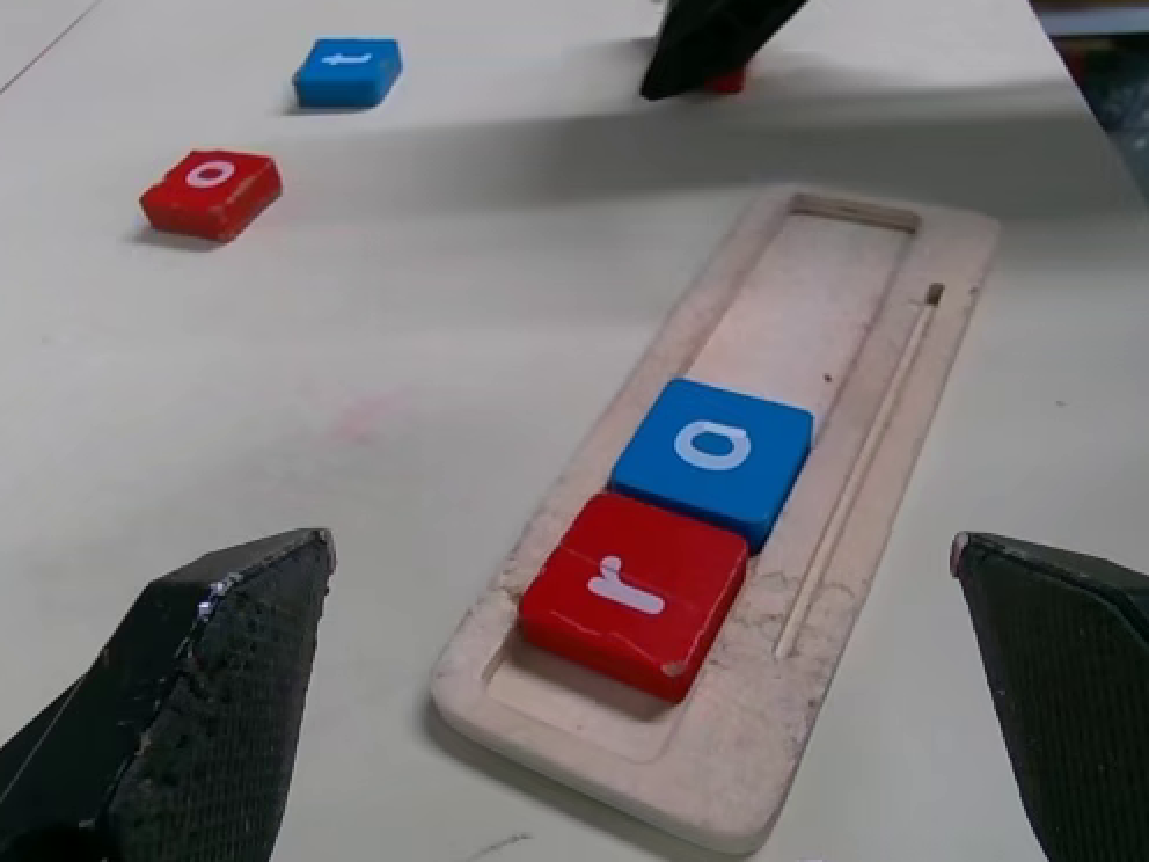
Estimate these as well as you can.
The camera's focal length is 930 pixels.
### Give me the width of the long pale wooden tray at pixel [830, 309], please.
roughly 63 millimeters

### How far back from the lens is the long pale wooden tray at pixel [830, 309]?
roughly 221 millimeters

